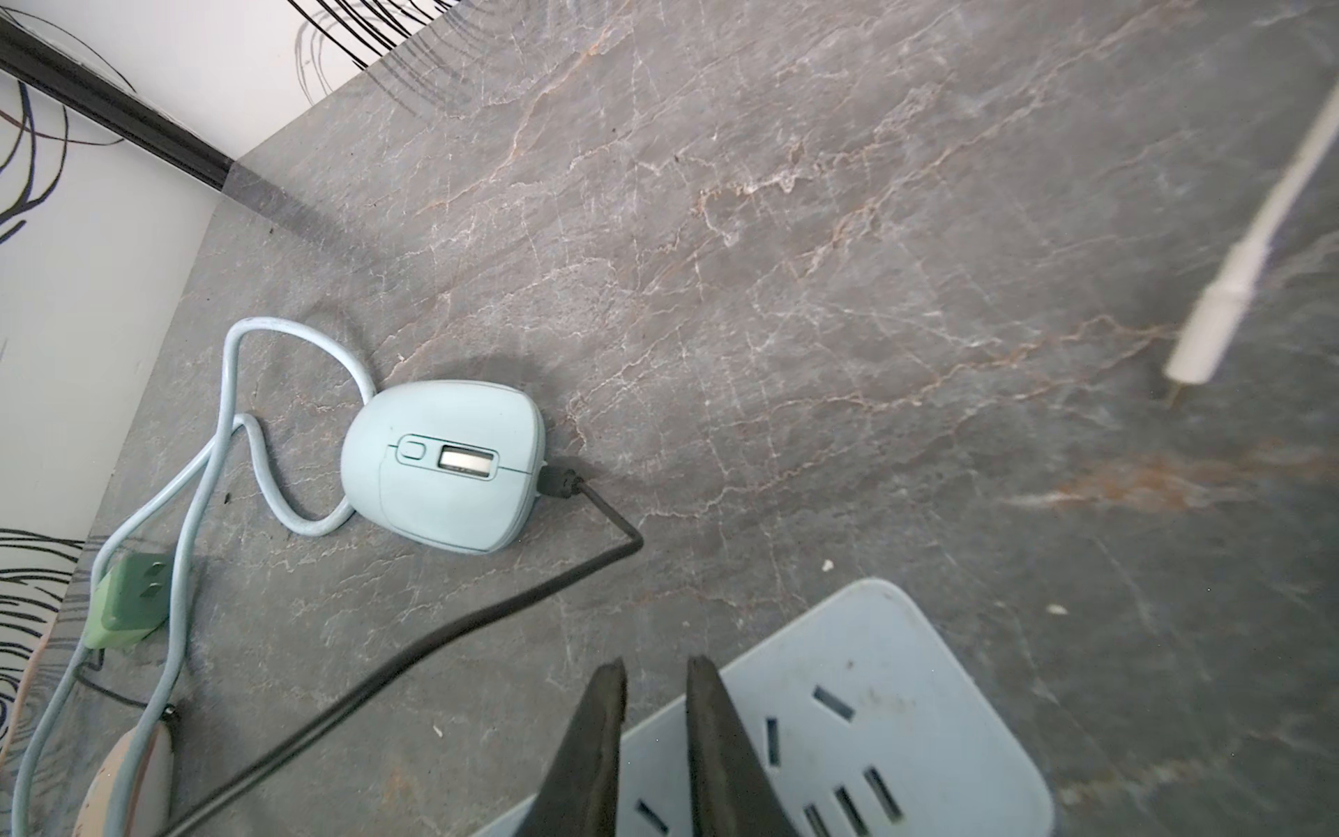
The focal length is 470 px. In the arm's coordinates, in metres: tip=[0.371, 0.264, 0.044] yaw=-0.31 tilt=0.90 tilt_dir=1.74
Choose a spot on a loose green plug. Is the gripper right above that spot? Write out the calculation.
Loose green plug: at (130, 601)
Spot straight below the gripper: (732, 656)
Error right in the picture ≈ -0.373 m
Error up in the picture ≈ 0.001 m
Picture right, in the arm's axes = (cos(yaw), sin(yaw)) = (cos(-0.31), sin(-0.31)) = (0.952, -0.305)
Picture up, in the arm's axes = (-sin(yaw), cos(yaw)) = (0.305, 0.952)
Move = error right * picture right + error up * picture up = -0.373 * (0.952, -0.305) + 0.001 * (0.305, 0.952) = (-0.355, 0.115) m
Goal = tip + move = (0.371, 0.264) + (-0.355, 0.115) = (0.016, 0.379) m
Distance to move = sqrt((-0.355)^2 + 0.115^2) = 0.373 m
Lined up (within 0.02 m)? 0.373 >= 0.02, so no
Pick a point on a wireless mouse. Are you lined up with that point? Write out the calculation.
Wireless mouse: at (444, 465)
Spot straight below the gripper: (732, 656)
Error right in the picture ≈ -0.090 m
Error up in the picture ≈ 0.052 m
Picture right, in the arm's axes = (cos(yaw), sin(yaw)) = (cos(-0.31), sin(-0.31)) = (0.952, -0.305)
Picture up, in the arm's axes = (-sin(yaw), cos(yaw)) = (0.305, 0.952)
Move = error right * picture right + error up * picture up = -0.090 * (0.952, -0.305) + 0.052 * (0.305, 0.952) = (-0.070, 0.077) m
Goal = tip + move = (0.371, 0.264) + (-0.070, 0.077) = (0.301, 0.341) m
Distance to move = sqrt((-0.070)^2 + 0.077^2) = 0.104 m
Lined up (within 0.02 m)? 0.104 >= 0.02, so no
